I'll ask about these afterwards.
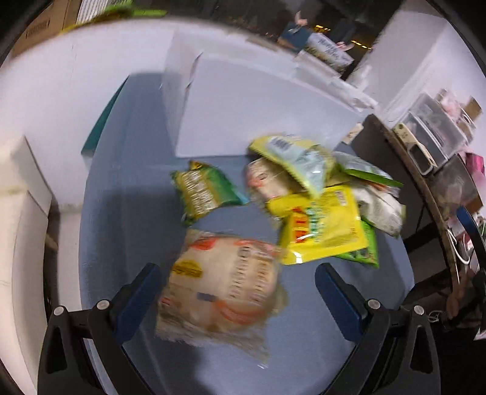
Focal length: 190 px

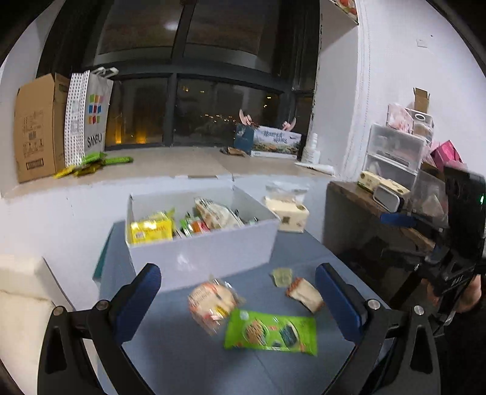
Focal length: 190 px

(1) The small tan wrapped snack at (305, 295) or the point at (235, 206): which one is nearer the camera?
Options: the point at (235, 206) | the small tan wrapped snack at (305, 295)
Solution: the small tan wrapped snack at (305, 295)
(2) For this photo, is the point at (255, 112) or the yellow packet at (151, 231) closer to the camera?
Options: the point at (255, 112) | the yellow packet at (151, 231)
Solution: the yellow packet at (151, 231)
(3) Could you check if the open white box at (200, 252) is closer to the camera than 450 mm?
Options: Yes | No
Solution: Yes
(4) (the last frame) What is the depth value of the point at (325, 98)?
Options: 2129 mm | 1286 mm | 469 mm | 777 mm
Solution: 777 mm
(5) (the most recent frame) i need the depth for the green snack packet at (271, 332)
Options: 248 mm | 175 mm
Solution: 248 mm
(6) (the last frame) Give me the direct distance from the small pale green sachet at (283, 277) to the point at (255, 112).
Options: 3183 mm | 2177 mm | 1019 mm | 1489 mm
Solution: 1019 mm
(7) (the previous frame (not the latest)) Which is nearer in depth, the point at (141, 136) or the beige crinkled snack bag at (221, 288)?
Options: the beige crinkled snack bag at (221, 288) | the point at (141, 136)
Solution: the beige crinkled snack bag at (221, 288)
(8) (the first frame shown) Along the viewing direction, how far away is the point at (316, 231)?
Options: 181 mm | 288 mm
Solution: 181 mm
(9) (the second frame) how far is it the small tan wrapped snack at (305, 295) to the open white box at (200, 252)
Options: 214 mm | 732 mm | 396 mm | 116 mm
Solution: 214 mm
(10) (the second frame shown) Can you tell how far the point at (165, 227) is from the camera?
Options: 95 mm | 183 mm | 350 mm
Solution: 350 mm
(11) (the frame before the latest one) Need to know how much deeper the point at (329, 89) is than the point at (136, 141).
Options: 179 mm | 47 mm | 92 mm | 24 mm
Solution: 92 mm
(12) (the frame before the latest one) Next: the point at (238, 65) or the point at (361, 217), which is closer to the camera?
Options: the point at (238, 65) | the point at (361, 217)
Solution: the point at (238, 65)
